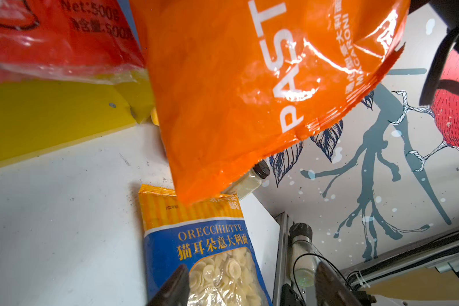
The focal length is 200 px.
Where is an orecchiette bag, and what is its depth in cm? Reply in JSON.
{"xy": [197, 235], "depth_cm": 25.6}
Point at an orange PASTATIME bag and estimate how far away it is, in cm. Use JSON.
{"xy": [262, 63], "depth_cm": 9.1}
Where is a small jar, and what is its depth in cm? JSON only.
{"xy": [249, 182], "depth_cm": 38.3}
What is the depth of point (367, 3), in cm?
9.6
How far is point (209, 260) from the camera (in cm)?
24.9
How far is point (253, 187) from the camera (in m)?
0.393
